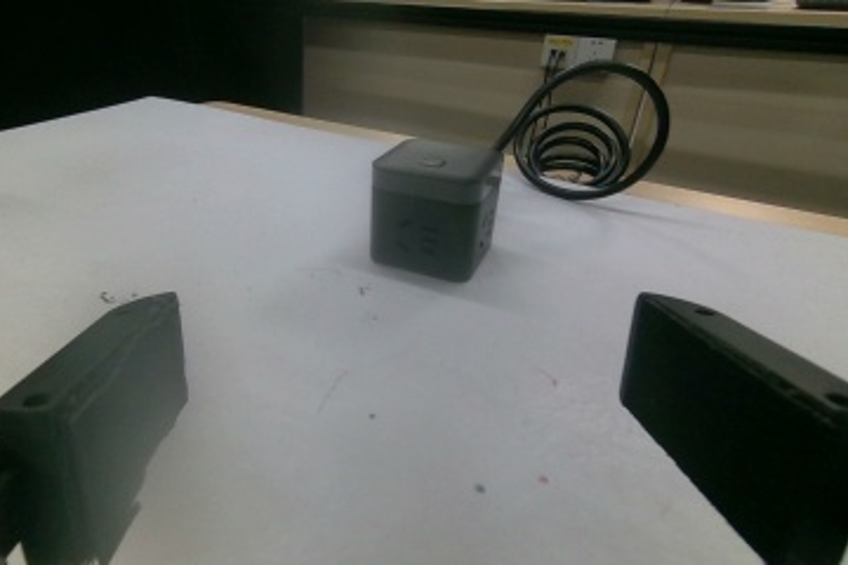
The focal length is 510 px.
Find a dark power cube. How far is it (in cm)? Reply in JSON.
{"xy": [436, 180], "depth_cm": 24.9}
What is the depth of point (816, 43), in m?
1.079
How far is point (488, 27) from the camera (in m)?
1.389
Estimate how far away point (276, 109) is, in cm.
132.6
